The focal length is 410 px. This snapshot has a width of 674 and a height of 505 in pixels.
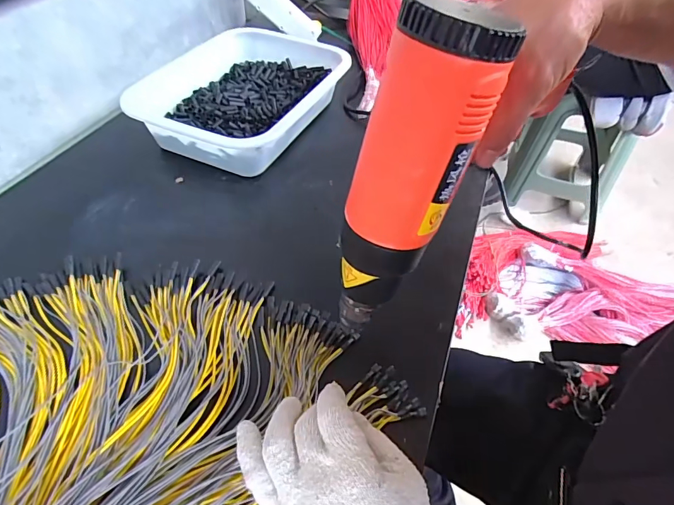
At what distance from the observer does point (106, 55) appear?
2.303ft

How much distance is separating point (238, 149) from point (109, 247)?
0.19m

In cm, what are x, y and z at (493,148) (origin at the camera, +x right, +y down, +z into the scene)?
(10.8, -7.2, 28.5)

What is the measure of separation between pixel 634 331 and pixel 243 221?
1.17 meters

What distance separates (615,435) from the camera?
0.28m

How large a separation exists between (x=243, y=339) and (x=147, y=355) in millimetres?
89

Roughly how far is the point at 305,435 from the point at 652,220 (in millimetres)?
1741

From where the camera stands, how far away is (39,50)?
0.60 meters

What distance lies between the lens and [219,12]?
947 mm

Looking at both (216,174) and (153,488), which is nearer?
(153,488)

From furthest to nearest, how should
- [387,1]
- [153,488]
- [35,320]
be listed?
[387,1] → [35,320] → [153,488]

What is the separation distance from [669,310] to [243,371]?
4.448ft

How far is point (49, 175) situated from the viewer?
0.62 m

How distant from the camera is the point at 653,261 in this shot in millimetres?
1381

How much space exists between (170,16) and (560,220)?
1.41 m

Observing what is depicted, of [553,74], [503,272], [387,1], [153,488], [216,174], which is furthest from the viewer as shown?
[503,272]

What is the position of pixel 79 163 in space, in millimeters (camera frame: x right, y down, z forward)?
(-388, -135, 622)

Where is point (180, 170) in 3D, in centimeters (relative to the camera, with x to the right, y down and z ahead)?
(-22.6, -11.9, 59.4)

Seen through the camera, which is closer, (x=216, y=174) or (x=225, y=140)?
(x=225, y=140)

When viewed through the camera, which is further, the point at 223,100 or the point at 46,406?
the point at 223,100

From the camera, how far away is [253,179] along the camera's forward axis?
0.58 meters

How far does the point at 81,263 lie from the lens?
1.496 ft

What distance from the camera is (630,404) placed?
27.4cm
